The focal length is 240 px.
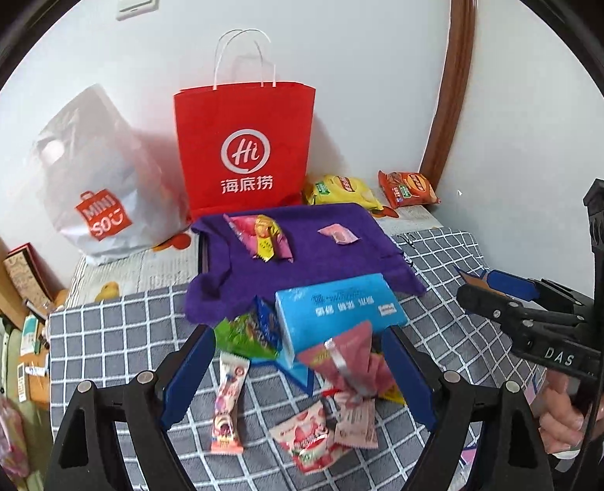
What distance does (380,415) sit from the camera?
220 mm

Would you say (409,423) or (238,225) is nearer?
(409,423)

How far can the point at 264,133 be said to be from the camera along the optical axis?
1.207ft

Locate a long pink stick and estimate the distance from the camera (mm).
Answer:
(228,411), 201 mm

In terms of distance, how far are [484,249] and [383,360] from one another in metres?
0.559

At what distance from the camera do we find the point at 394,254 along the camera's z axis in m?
0.398

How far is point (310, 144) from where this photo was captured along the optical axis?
1.747ft

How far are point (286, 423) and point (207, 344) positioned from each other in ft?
0.610

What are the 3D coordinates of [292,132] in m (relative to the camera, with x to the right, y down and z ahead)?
(-0.015, -0.195, 0.380)

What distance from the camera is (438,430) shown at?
43mm

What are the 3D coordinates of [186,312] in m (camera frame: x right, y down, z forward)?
(-0.159, 0.090, 0.292)

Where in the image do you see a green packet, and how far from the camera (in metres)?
(245, 332), 0.251 metres

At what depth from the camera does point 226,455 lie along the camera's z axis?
0.171 m

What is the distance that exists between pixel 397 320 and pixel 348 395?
112 millimetres

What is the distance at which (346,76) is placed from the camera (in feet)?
1.446

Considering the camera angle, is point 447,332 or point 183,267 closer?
point 447,332

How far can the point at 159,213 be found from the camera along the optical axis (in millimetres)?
371

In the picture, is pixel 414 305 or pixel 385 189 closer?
pixel 414 305

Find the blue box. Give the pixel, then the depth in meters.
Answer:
(335, 308), 0.275 meters

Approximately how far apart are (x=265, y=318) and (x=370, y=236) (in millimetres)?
271
